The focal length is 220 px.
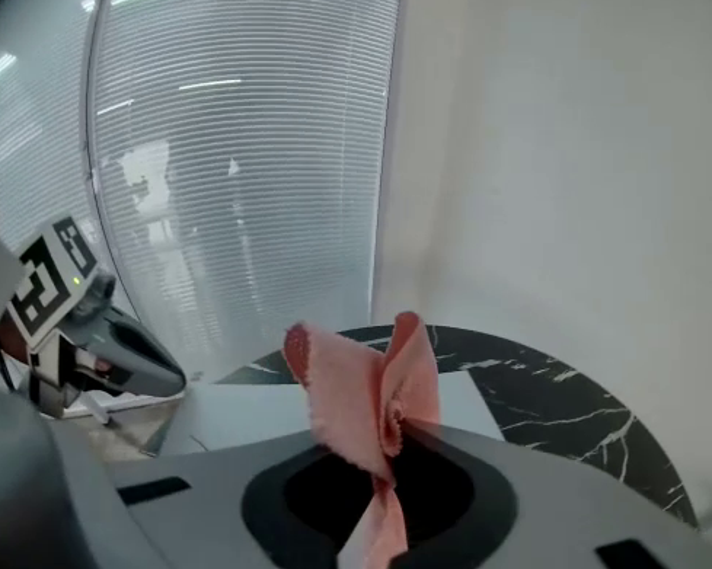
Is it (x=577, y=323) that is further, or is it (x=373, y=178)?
(x=373, y=178)

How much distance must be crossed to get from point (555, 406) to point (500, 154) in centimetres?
79.1

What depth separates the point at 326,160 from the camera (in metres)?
0.791

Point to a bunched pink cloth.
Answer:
(360, 379)

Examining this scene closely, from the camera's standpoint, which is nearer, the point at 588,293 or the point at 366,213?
the point at 588,293

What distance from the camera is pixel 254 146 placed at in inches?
27.19

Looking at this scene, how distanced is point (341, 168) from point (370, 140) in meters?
0.159

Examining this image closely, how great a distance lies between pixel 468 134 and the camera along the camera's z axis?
2.400 ft

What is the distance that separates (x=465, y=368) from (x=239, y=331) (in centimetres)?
99.3

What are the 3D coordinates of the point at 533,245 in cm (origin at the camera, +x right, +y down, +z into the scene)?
(54.7, -13.9, 55.4)

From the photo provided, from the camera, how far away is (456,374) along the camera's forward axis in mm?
219

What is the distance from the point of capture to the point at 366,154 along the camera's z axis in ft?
2.686

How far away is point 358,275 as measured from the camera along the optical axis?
106.2cm

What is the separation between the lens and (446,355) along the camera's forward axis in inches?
12.60

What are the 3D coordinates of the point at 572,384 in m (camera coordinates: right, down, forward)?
(0.361, 0.163, 0.237)

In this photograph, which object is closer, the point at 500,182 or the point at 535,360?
the point at 535,360

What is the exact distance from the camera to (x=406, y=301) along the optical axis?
120.9cm

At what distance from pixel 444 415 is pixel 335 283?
89.1 cm
